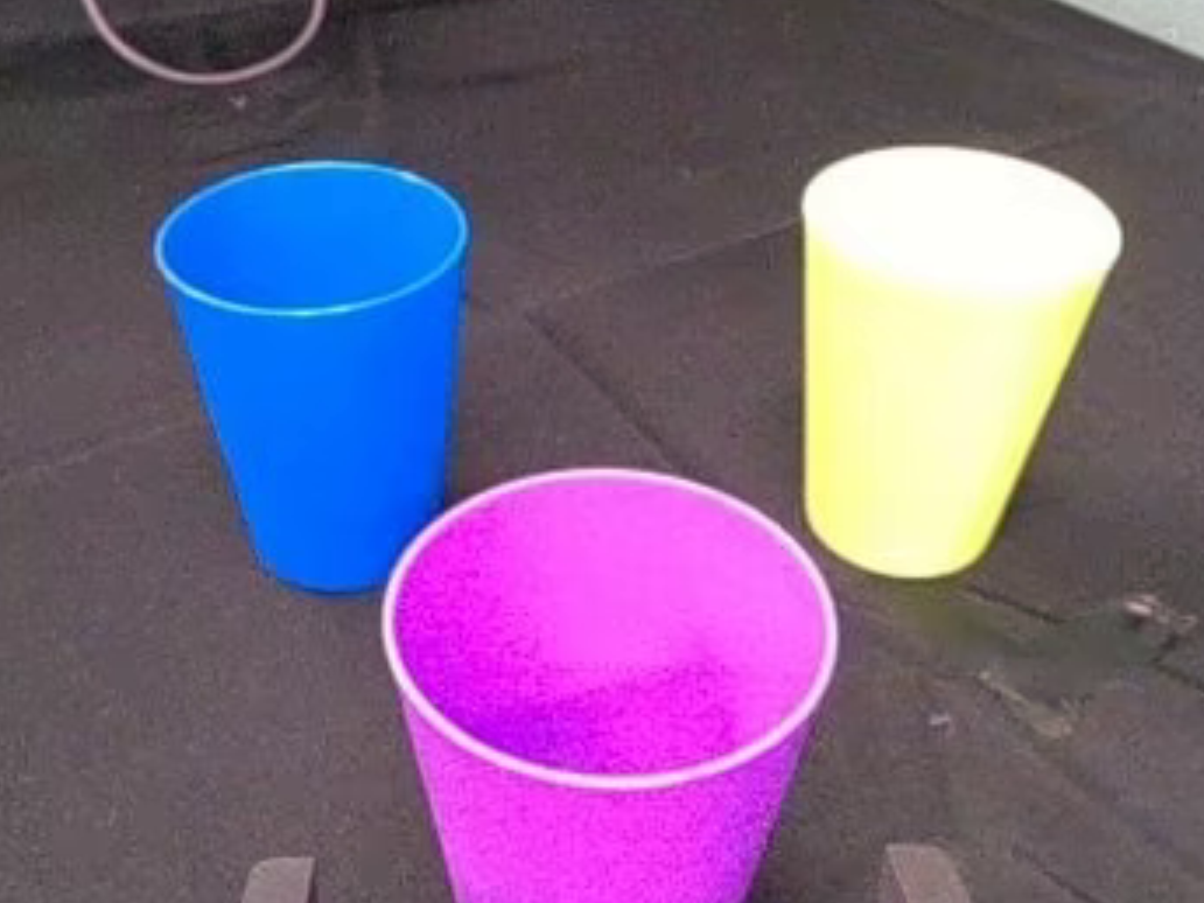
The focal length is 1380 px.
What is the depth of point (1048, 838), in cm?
26.0
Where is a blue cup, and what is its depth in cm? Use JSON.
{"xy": [309, 271], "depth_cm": 31.6}
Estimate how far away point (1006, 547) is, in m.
0.325
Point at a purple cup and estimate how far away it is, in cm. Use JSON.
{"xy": [607, 638], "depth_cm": 23.5}
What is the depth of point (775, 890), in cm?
25.2
